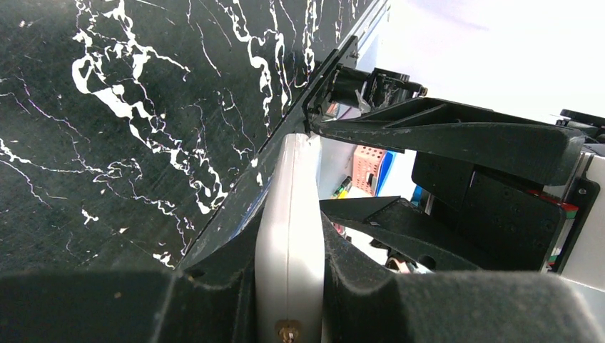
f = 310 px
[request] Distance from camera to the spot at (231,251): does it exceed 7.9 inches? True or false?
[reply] False.
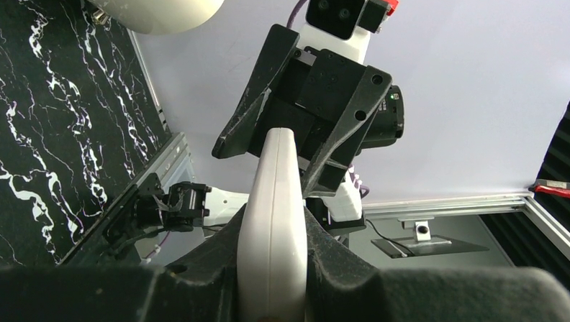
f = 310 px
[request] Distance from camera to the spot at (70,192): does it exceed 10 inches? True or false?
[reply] True.
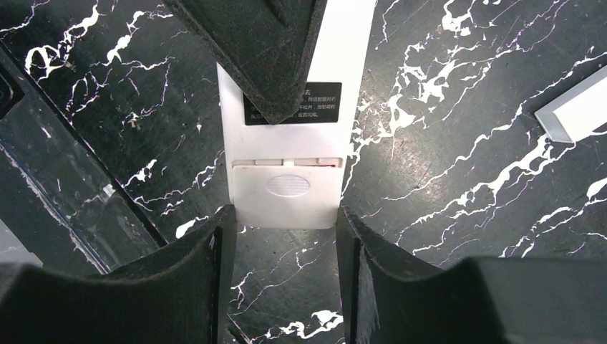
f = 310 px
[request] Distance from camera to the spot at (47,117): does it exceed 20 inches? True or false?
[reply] False.
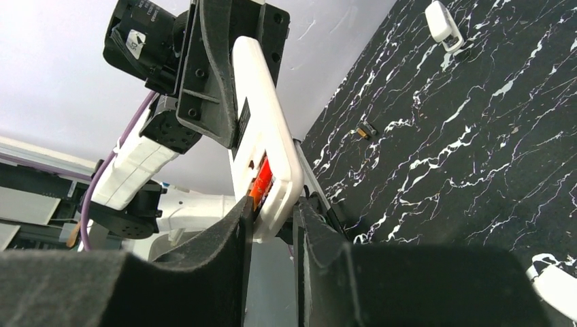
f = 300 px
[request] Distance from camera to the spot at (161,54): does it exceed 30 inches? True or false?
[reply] False.
